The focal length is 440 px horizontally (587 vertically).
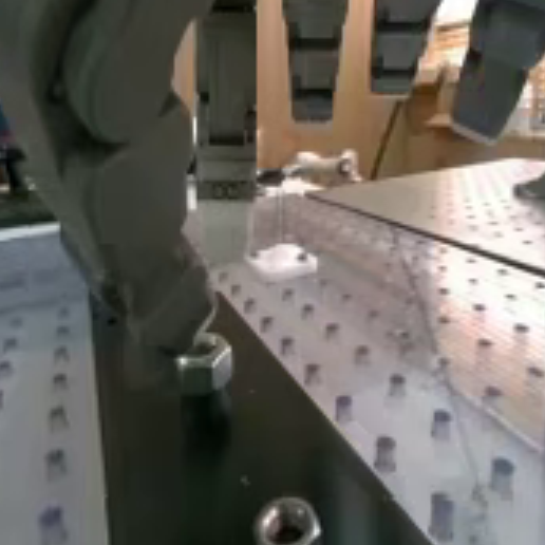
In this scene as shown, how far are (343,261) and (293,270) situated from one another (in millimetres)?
43

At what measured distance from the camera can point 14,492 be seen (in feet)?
0.460

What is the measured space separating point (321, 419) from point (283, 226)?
10.60 inches

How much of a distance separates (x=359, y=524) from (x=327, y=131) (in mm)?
3128

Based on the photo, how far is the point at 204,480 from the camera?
126 mm

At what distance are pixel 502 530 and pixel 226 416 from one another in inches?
3.37

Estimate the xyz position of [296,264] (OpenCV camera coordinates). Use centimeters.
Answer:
(1.6, -0.4, 28.8)

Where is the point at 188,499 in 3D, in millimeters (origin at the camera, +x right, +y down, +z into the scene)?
(-23, 46, 121)

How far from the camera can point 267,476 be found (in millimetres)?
126

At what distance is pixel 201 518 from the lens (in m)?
0.115

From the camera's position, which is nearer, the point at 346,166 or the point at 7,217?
the point at 7,217

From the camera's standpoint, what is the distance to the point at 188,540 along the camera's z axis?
0.360 ft

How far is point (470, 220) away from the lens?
38.6 cm

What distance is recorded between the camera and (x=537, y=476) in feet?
0.418

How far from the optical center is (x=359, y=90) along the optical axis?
3.156 meters

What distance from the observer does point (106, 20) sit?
0.062m

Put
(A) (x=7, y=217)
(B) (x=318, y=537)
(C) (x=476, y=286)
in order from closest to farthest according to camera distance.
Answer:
(B) (x=318, y=537), (C) (x=476, y=286), (A) (x=7, y=217)

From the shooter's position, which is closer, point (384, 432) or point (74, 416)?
point (384, 432)

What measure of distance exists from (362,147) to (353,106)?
25.2 centimetres

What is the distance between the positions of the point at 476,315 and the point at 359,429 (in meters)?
0.104

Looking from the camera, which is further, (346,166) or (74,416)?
(346,166)

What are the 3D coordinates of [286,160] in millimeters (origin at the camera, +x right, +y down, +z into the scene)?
(101, -587, 2978)

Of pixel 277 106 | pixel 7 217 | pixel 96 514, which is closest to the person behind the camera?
pixel 96 514
